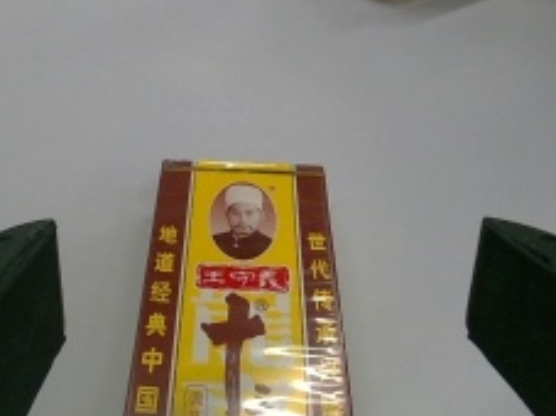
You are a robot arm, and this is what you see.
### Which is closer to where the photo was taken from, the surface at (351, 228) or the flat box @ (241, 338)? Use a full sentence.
The nearer to the camera, of the surface at (351, 228) and the flat box @ (241, 338), is the flat box @ (241, 338).

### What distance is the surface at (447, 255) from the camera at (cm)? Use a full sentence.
The z-distance from the camera to the surface at (447, 255) is 20.4 cm.

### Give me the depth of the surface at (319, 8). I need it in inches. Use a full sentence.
In this image, the depth of the surface at (319, 8) is roughly 12.4 in.

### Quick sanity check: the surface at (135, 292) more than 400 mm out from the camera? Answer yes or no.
no

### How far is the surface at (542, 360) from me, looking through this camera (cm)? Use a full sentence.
The surface at (542, 360) lies at roughly 8.6 cm from the camera.

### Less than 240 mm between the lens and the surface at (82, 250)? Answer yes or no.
yes

